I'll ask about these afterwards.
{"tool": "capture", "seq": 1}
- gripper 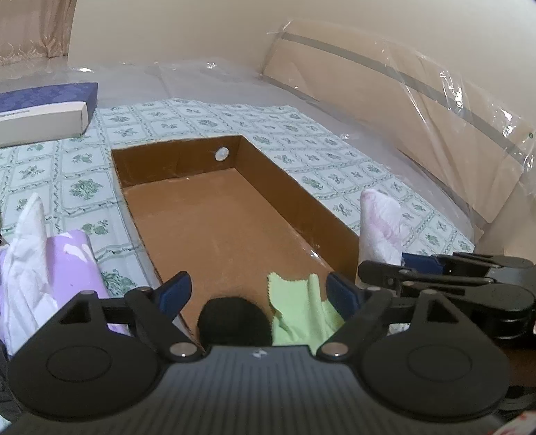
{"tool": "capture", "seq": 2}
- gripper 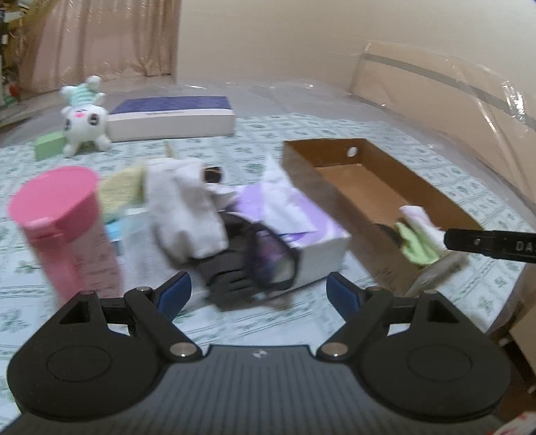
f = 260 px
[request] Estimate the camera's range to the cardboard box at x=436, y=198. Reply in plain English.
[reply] The distance from the camera to the cardboard box at x=436, y=198 is 0.394 m.
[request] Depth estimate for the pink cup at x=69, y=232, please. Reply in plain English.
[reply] The z-distance from the camera to the pink cup at x=69, y=232 is 0.151 m.
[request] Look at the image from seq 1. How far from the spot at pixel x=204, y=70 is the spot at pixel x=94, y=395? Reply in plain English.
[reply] The distance separating the spot at pixel x=94, y=395 and the spot at pixel x=204, y=70 is roughly 1.327 m.
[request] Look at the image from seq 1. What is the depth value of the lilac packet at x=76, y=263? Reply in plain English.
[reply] The lilac packet at x=76, y=263 sits 0.155 m from the camera.
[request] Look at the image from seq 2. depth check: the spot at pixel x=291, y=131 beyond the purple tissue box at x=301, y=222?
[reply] Yes
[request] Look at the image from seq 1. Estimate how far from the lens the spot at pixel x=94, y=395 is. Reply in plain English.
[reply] Seen from the camera, the spot at pixel x=94, y=395 lies at a depth of 0.035 m.
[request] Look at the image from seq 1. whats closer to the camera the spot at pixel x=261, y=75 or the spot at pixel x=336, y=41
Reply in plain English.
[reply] In the depth comparison of the spot at pixel x=261, y=75 and the spot at pixel x=336, y=41, the closer one is the spot at pixel x=336, y=41.
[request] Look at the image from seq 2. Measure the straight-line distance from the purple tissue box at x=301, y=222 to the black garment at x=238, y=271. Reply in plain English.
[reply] Measured in 3D, the distance from the purple tissue box at x=301, y=222 to the black garment at x=238, y=271 is 0.078 m.
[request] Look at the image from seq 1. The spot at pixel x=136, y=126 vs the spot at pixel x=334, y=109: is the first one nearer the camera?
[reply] Yes
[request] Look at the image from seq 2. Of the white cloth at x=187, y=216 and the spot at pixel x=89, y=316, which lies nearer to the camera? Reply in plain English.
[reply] When the white cloth at x=187, y=216 and the spot at pixel x=89, y=316 are compared by distance to the camera, the closer is the spot at pixel x=89, y=316.
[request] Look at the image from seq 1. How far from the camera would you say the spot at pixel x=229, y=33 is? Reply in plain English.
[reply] The depth of the spot at pixel x=229, y=33 is 1.207 m.
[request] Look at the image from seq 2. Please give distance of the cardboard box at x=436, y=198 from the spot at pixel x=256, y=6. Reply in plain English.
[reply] The distance from the cardboard box at x=436, y=198 to the spot at pixel x=256, y=6 is 1.398 m.
